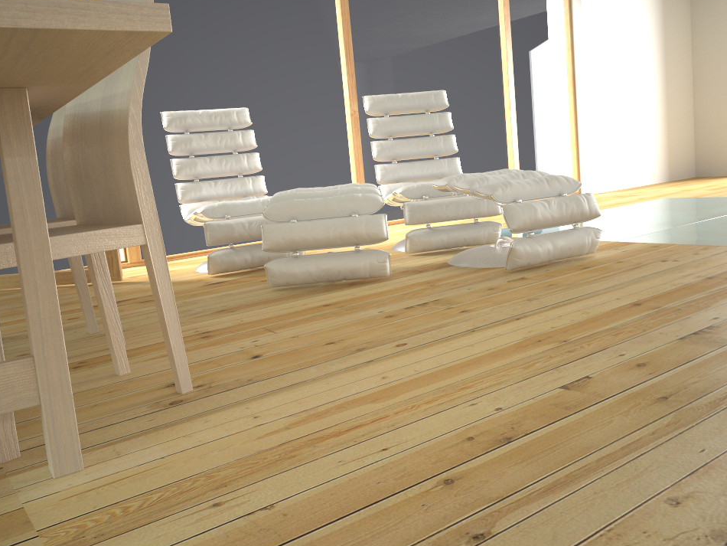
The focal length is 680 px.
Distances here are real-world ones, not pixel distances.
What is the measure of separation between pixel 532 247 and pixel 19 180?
7.26ft

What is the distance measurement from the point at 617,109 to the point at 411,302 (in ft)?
18.6

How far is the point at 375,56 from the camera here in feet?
18.0

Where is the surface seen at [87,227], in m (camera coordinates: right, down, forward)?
(-0.69, -0.11, 1.69)

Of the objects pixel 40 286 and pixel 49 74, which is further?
pixel 40 286

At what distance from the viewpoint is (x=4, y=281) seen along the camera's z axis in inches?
151

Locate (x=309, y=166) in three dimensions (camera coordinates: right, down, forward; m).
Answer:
(-0.42, -0.82, 5.20)

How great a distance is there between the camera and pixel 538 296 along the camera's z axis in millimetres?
2454

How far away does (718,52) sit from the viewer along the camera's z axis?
781cm

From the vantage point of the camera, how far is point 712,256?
2.94 meters

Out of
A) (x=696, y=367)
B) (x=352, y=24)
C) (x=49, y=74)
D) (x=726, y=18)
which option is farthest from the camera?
(x=726, y=18)

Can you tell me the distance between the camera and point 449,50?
5.97 meters

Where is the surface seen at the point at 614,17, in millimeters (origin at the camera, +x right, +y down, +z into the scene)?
(2663, -2700, 7114)

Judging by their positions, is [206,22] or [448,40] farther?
[448,40]

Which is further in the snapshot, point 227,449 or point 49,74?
point 227,449

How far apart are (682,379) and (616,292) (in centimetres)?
94

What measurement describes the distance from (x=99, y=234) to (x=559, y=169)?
6.13 metres

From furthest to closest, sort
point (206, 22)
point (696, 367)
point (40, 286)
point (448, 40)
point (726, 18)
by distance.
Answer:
1. point (726, 18)
2. point (448, 40)
3. point (206, 22)
4. point (696, 367)
5. point (40, 286)

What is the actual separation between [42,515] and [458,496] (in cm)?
69

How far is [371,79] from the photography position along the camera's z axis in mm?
5487

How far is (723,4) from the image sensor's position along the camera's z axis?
7.67 m

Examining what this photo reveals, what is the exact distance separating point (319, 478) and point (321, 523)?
15cm

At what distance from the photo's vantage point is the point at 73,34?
0.82 meters
